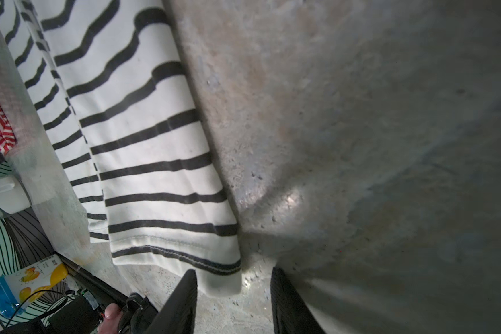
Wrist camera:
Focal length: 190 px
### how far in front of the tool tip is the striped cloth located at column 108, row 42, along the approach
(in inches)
1.6

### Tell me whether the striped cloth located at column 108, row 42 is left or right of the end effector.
left

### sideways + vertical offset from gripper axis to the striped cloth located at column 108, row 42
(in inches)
left 2.2, up 3.8

